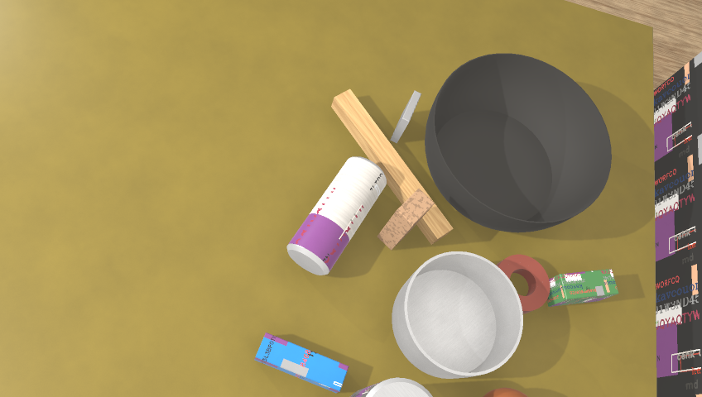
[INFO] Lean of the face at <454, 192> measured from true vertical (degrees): 4°
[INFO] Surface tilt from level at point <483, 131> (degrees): 0°
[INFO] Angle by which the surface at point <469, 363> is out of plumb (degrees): 90°
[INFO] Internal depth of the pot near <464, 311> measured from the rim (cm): 5.6 centimeters
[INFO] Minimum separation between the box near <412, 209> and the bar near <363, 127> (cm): 1.1 centimeters
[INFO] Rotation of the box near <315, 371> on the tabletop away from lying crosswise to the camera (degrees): 20°
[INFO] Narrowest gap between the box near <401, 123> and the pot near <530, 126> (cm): 1.7 centimeters
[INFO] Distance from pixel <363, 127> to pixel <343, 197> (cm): 11.1 centimeters
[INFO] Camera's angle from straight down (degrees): 24°
